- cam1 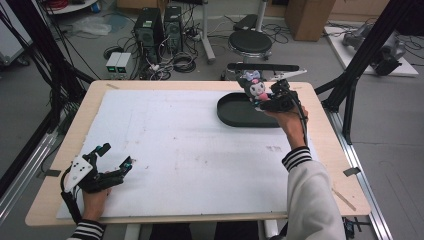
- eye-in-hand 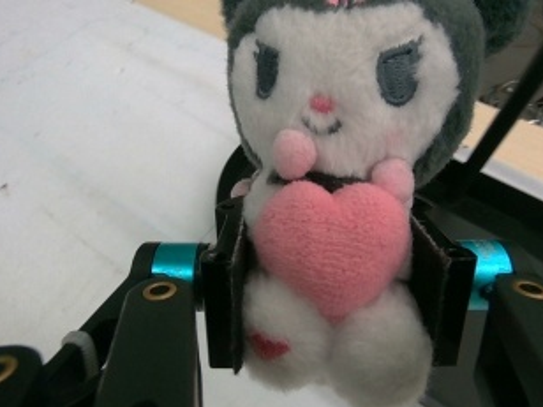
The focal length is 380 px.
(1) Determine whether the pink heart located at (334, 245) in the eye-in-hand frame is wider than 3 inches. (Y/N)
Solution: N
